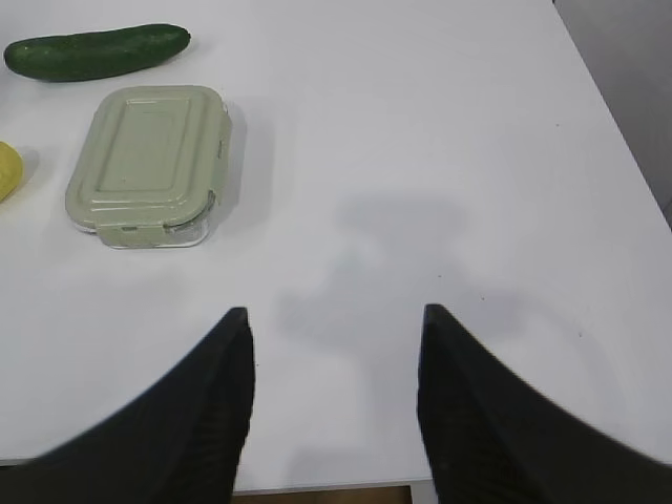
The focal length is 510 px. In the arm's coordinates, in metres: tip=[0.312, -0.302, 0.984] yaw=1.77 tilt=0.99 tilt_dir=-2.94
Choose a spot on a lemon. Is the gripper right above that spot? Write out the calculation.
Lemon: pixel (11, 160)
Where the gripper would land: (331, 476)
Error right in the image: about -0.255 m
Error up in the image: about 0.237 m
Image right, in the arm's axes = (cos(yaw), sin(yaw)) = (cos(1.77), sin(1.77)) = (-0.198, 0.980)
Image up, in the arm's axes = (-sin(yaw), cos(yaw)) = (-0.980, -0.198)
Move = error right * image right + error up * image up = -0.255 * (-0.198, 0.980) + 0.237 * (-0.980, -0.198) = (-0.182, -0.297) m
New position = tip + move = (0.312, -0.302) + (-0.182, -0.297) = (0.130, -0.599) m
Distance to move = sqrt((-0.182)^2 + (-0.297)^2) = 0.348 m
Lined up (within 0.02 m)? 0.348 >= 0.02, so no
